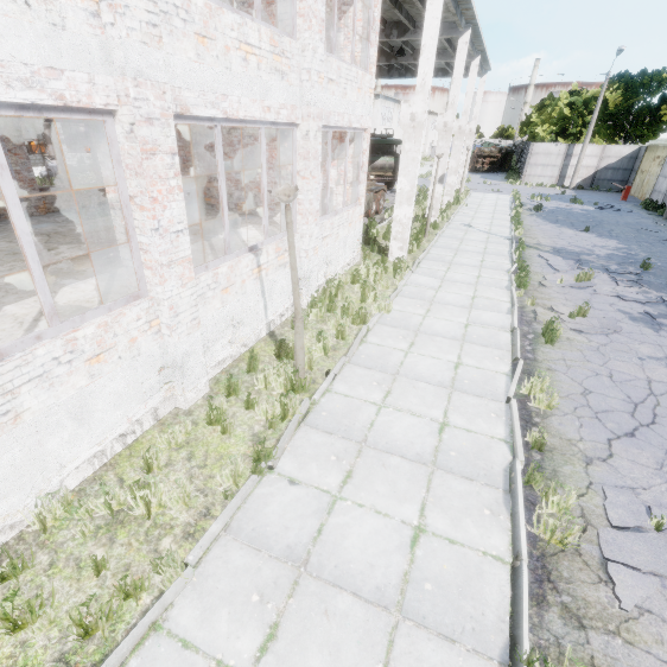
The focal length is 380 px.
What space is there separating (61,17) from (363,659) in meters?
6.32

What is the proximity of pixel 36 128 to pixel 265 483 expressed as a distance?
56.2 m

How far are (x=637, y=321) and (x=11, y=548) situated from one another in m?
13.0

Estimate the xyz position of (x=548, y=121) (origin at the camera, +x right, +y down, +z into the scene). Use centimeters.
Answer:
(2382, -2346, 4387)

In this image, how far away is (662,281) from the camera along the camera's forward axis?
12945 mm

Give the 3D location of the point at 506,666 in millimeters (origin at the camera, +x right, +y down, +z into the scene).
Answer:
(1471, 2851, 3239)

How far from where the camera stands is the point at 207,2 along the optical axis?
499 centimetres

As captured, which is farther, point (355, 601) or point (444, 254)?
point (444, 254)

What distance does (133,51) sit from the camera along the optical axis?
13.0ft

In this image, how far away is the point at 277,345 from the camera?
23.9 feet

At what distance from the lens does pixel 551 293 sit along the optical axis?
11.5 meters

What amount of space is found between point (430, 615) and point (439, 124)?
1897 cm

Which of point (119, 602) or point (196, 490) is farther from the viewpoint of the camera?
point (196, 490)

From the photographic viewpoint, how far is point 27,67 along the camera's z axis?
10.7ft

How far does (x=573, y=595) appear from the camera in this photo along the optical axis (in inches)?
150

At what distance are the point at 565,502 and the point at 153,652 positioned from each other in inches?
176

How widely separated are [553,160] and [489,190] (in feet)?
31.5

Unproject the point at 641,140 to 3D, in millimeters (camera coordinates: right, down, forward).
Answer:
(27275, -17073, 35397)

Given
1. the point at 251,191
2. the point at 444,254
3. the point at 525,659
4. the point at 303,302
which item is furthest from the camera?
the point at 444,254

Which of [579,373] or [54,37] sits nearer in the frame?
[54,37]

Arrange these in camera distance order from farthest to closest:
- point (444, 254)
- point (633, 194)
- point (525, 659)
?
point (633, 194), point (444, 254), point (525, 659)

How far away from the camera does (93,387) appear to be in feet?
14.8

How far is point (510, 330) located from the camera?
9070mm
